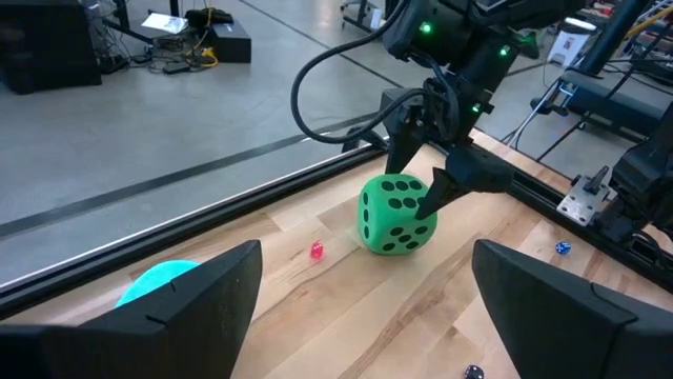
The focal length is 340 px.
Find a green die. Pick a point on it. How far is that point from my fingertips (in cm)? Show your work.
Where the fingertips would meet: at (371, 252), depth ≈ 11.0 cm
Green die: at (393, 233), depth ≈ 40.9 cm
Forward = object depth − fingertip depth = 40.9 − 11.0 = 29.9 cm
Right of the fingertips ≈ 5.5 cm
Down from the fingertips ≈ 2.9 cm
Total distance = √(forward² + right² + down²) = √(29.9² + 5.5² + 2.9²) = 30.5 cm
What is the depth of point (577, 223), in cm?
55.4
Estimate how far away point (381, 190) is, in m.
0.413
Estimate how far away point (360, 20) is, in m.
4.504
